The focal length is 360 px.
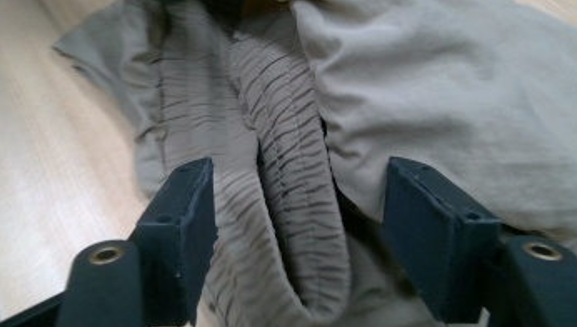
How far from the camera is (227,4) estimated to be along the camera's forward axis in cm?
19.4

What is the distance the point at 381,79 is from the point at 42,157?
0.533 feet

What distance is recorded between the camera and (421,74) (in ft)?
0.417

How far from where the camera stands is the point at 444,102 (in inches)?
4.42

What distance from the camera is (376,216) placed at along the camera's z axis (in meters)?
0.108

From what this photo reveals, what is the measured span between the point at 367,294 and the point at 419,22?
0.333 feet

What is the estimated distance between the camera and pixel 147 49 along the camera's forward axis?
7.05 inches

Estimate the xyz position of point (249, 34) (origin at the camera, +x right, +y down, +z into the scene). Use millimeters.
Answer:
(-20, -66, 182)

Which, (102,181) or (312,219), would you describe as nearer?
(312,219)

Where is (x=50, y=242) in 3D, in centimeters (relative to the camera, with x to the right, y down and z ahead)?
(-10.3, 3.4, 15.1)

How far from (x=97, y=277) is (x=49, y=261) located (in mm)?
116

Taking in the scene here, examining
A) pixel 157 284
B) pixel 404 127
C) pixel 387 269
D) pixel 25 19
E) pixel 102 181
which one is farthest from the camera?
pixel 25 19

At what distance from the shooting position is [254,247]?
0.111 metres

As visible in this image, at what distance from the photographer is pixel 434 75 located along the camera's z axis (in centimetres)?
12.8

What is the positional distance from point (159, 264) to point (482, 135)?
0.095 meters

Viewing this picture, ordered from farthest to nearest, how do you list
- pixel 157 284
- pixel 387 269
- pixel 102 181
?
pixel 102 181 > pixel 387 269 > pixel 157 284

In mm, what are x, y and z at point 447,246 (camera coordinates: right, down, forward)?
(31, 16, 73)

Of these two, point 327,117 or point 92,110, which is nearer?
point 327,117

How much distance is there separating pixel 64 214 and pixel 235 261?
0.313ft

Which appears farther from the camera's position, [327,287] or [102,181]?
[102,181]

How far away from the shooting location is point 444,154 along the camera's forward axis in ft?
0.360

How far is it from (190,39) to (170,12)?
0.017m

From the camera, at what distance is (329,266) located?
0.111 m
